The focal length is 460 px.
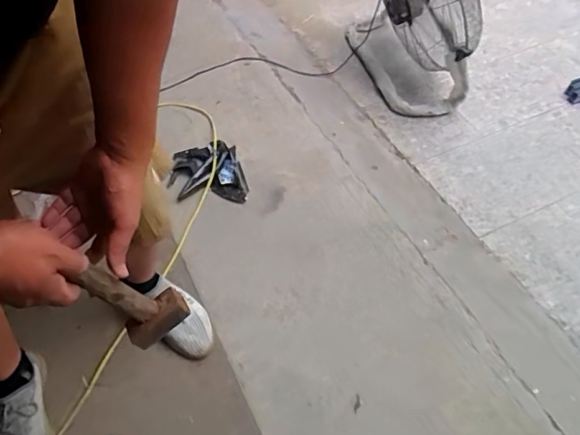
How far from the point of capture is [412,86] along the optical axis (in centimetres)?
180.1

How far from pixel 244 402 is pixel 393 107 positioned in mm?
1106

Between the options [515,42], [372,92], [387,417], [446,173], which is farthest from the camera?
[515,42]

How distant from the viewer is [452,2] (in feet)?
4.96

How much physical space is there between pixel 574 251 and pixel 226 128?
1078mm

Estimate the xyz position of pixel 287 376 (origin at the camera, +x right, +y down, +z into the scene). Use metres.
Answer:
(-0.014, 0.358, 1.120)

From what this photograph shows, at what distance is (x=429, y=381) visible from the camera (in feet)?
3.84

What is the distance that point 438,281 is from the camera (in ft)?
4.20

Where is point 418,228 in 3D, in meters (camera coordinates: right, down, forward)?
(0.354, 0.022, 1.377)

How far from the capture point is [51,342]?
106.2cm

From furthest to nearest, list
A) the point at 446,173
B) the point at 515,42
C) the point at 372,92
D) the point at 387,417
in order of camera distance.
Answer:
the point at 515,42 > the point at 372,92 > the point at 446,173 > the point at 387,417

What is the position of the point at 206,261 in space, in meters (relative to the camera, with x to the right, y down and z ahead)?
(-0.228, 0.114, 1.245)

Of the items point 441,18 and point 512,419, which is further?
point 441,18

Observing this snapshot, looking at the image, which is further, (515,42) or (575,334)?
(515,42)

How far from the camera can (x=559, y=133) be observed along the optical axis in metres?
1.73

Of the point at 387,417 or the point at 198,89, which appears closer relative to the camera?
the point at 387,417

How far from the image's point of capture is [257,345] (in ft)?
3.79

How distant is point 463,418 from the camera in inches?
44.53

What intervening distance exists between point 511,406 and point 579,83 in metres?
1.19

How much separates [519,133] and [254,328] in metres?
1.12

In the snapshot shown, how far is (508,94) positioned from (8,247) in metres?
1.78

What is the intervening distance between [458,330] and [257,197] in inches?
24.28

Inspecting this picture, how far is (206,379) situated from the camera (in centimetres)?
108.8
